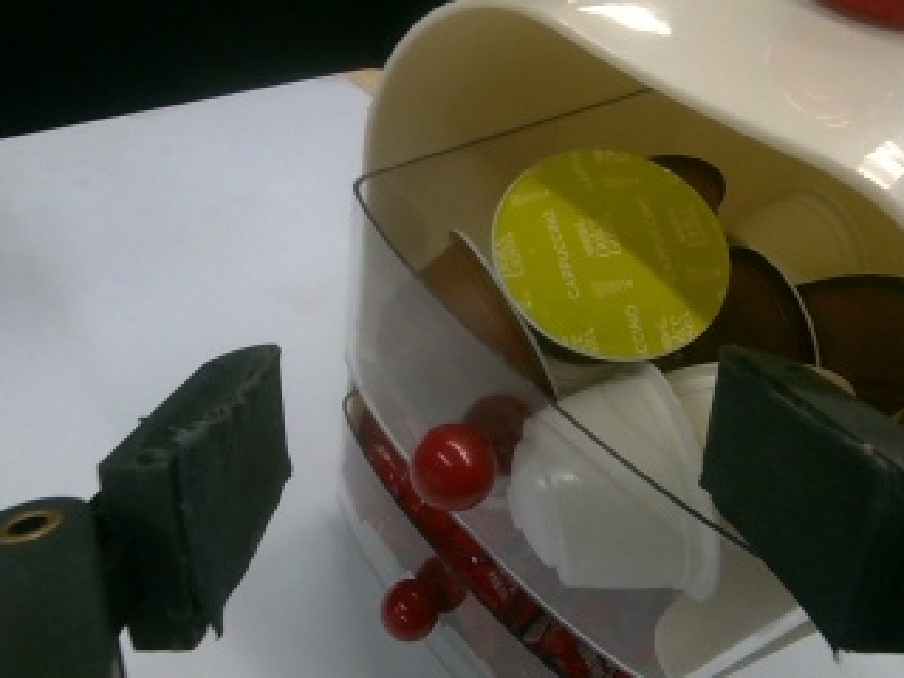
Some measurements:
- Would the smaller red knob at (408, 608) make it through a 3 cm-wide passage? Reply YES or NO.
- YES
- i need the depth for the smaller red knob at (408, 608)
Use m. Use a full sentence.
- The smaller red knob at (408, 608) appears at a camera distance of 0.177 m.
